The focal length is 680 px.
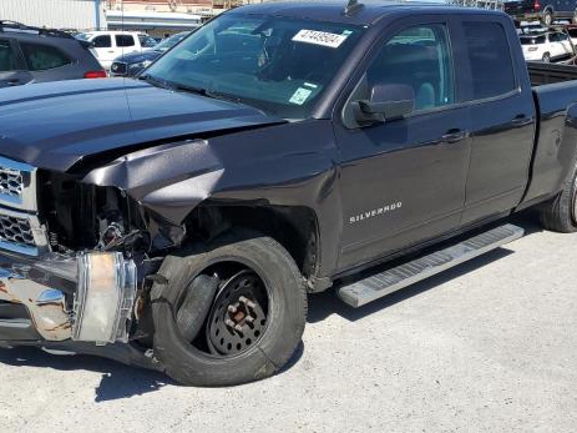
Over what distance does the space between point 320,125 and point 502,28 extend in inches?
87.5

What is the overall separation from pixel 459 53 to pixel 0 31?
6581 mm

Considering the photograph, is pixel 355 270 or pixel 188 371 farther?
pixel 355 270

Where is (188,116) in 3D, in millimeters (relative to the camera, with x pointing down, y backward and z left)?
(-486, -3287, 486)

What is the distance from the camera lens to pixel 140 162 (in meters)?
2.81

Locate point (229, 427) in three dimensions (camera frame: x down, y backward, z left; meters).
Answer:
(0.97, -3.14, 0.27)

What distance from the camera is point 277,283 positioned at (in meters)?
3.44

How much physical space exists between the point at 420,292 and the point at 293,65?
73.8 inches

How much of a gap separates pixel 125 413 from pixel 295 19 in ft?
8.48

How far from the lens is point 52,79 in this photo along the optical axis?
8.78 meters

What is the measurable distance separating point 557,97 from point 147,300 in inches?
152

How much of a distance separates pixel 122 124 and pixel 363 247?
157 centimetres

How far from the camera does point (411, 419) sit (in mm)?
3272

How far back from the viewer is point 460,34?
4533mm

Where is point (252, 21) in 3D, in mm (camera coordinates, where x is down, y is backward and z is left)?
(-1302, -4504, 242)

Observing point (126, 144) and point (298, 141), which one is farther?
point (298, 141)

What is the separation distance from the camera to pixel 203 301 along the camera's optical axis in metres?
3.21

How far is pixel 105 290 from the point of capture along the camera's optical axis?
2.78 metres

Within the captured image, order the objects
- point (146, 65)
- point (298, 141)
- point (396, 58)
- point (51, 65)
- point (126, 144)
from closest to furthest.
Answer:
point (126, 144) → point (298, 141) → point (396, 58) → point (146, 65) → point (51, 65)

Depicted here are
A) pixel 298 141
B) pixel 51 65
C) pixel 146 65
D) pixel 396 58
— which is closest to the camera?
pixel 298 141

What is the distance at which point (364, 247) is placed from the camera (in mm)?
3920

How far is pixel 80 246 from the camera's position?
309 cm

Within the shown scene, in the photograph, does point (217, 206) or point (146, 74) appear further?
point (146, 74)
